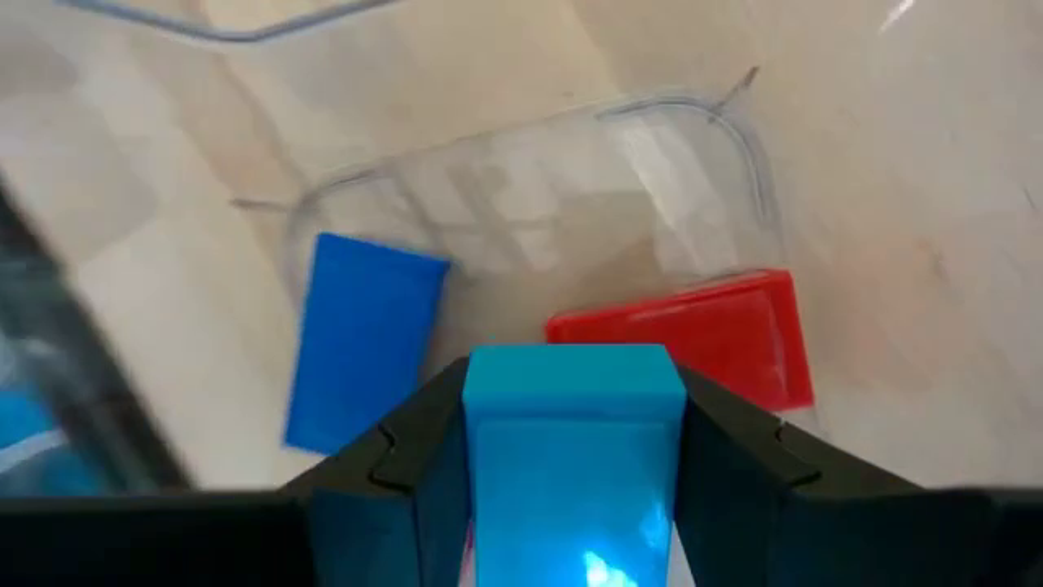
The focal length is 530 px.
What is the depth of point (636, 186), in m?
0.149
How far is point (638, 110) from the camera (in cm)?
14.7
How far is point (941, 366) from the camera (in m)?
0.142
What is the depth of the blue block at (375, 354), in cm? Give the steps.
Physical size ≈ 3.5 cm
Edges: (302, 337), (421, 365)
Size in the image = √((421 − 302)² + (365 − 337)²) = 122 px
Distance from the camera = focal length × physical size ÷ size in the image = 530 × 3.5 ÷ 122 = 15.2 cm
